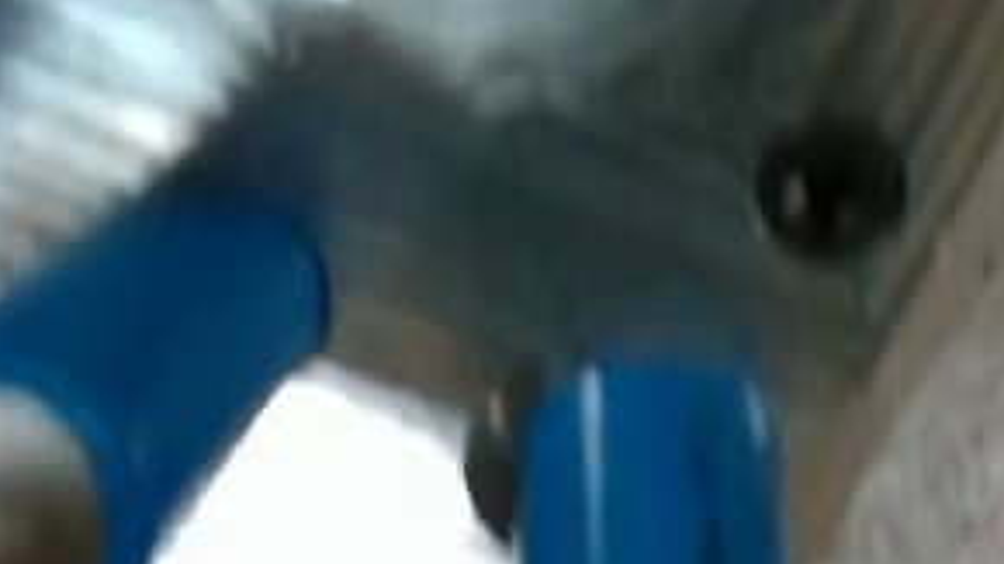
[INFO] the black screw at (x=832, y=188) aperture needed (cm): 1.0
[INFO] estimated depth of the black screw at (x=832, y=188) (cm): 14.7
